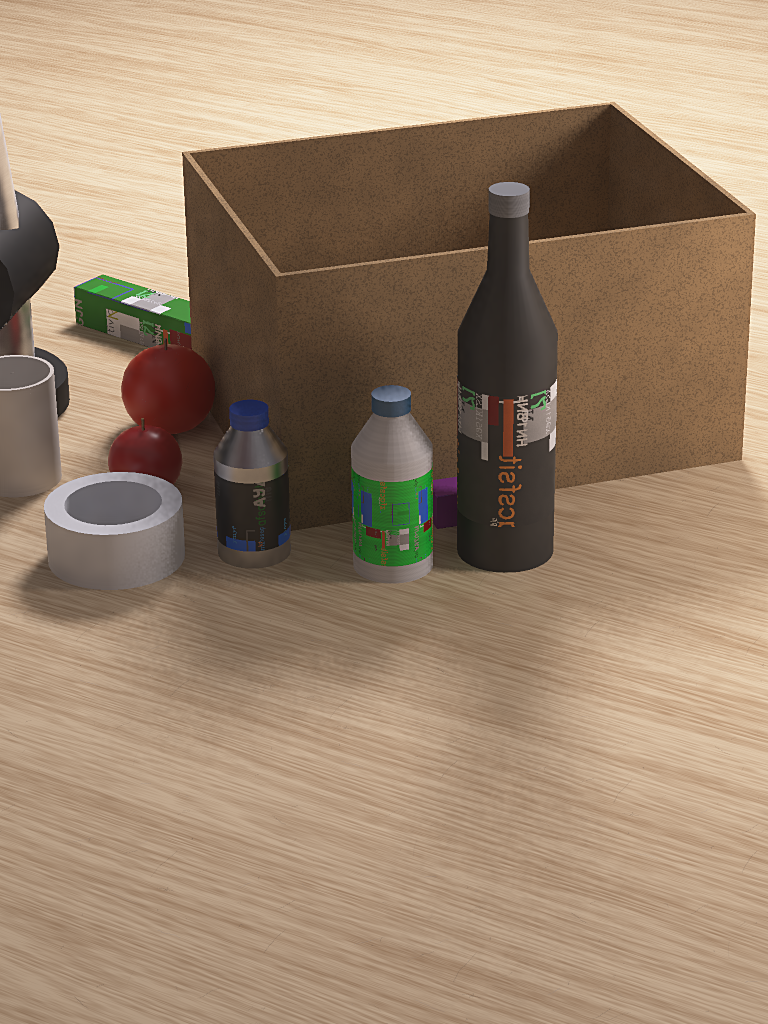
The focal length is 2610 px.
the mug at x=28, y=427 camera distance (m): 2.12
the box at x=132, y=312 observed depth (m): 2.41
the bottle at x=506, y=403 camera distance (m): 1.96
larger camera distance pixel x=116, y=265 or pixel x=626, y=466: pixel x=116, y=265
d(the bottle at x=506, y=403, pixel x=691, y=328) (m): 0.24
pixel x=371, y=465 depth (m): 1.97
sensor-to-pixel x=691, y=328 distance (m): 2.12
